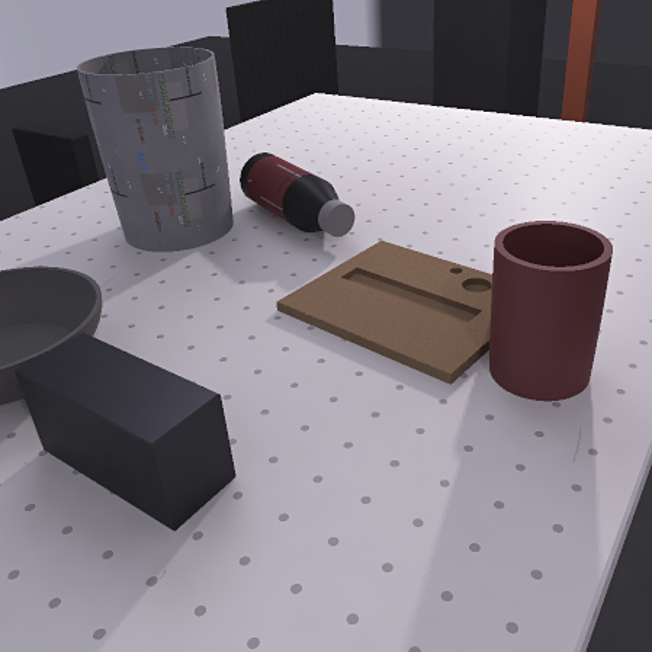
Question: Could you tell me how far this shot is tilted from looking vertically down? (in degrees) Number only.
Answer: 58

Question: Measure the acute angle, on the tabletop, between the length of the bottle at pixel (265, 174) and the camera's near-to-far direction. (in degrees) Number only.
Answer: 30

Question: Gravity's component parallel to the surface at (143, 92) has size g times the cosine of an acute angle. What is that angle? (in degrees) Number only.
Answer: 1

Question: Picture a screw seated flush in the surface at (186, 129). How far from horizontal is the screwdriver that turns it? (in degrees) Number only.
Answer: 2

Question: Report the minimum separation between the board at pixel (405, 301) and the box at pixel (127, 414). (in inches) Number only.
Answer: 5

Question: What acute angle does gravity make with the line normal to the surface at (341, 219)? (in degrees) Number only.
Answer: 90

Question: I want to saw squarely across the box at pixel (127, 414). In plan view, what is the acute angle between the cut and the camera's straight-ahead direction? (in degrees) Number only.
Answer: 37

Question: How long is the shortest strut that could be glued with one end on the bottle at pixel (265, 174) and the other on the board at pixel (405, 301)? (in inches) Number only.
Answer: 1

